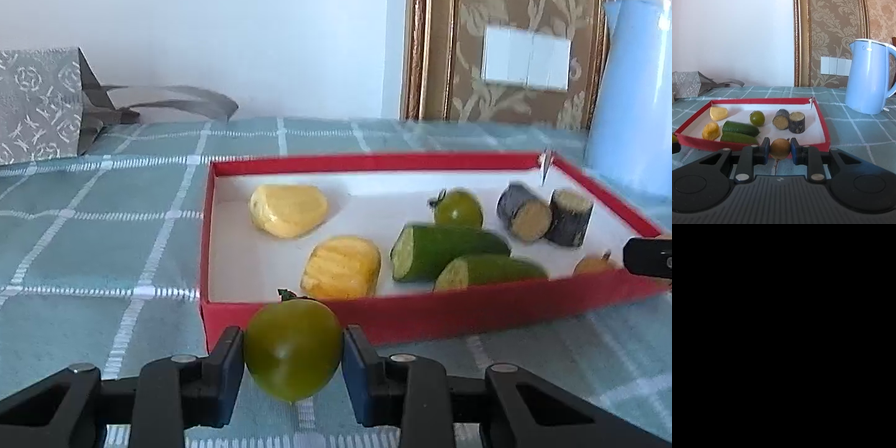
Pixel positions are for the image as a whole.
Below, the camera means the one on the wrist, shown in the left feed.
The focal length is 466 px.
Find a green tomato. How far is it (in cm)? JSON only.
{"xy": [292, 358], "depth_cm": 13.6}
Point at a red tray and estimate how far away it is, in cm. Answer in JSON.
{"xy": [443, 315], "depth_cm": 21.0}
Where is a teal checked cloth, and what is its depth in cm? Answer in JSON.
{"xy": [19, 257], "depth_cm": 28.3}
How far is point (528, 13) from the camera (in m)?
0.623
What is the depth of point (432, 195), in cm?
37.6
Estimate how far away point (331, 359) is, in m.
0.140
